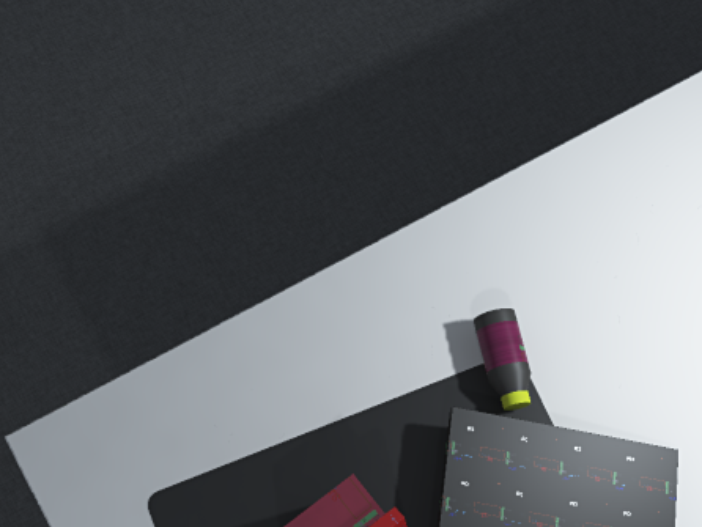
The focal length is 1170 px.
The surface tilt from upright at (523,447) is 81 degrees.
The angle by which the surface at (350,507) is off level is 0 degrees.
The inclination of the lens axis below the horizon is 68 degrees.
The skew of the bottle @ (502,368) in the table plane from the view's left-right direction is 78 degrees.
